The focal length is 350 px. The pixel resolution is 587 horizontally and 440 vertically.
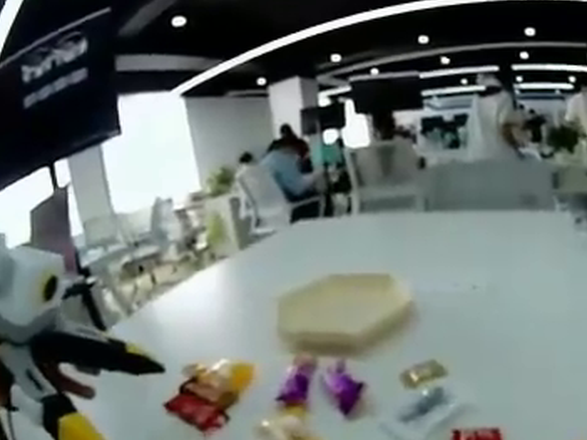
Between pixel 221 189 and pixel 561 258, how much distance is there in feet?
14.00

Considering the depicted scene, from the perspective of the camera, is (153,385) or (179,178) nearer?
(153,385)

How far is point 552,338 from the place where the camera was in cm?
31.4

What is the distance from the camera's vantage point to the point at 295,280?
0.73m

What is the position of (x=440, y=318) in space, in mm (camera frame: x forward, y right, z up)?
(436, 197, -132)

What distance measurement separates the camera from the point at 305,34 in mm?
4123

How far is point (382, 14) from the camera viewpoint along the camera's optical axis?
141.05 inches

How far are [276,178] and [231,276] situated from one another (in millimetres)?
1826

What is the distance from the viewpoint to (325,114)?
405.2 cm

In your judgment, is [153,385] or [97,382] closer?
[153,385]

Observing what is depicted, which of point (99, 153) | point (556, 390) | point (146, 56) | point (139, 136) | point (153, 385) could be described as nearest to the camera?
point (556, 390)

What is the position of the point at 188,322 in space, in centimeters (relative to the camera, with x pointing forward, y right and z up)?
(64.0, -20.9, -18.3)

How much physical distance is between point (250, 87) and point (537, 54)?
5.36 metres

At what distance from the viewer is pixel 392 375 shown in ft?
1.13

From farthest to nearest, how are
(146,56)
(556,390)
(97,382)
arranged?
(146,56), (97,382), (556,390)

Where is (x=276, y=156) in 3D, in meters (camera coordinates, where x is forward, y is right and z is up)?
(2.684, -0.140, 0.483)

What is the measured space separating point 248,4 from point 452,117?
12.820ft

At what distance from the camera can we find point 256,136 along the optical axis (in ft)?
22.27

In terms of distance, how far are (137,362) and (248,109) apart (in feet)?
22.37

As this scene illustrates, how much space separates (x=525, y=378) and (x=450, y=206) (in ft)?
3.17

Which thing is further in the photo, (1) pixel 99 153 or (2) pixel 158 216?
(1) pixel 99 153

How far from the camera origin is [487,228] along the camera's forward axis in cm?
80.9

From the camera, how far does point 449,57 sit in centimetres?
544.1
